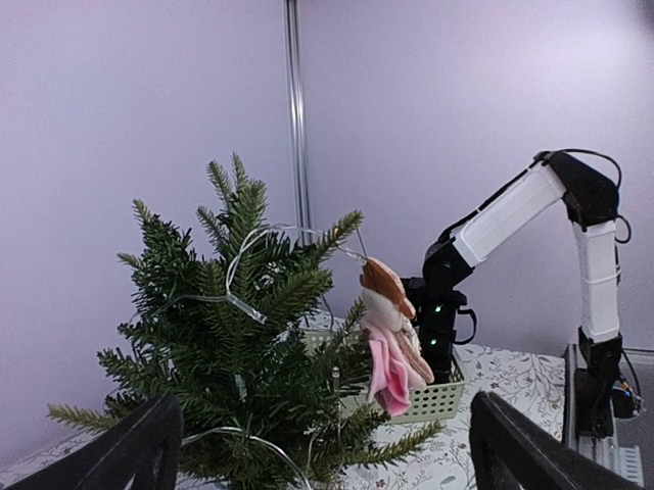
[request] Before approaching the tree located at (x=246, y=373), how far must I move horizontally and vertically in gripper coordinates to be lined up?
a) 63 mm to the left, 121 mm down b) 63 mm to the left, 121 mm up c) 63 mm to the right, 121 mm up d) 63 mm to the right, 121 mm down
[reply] a
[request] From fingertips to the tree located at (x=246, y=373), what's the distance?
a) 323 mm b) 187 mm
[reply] b
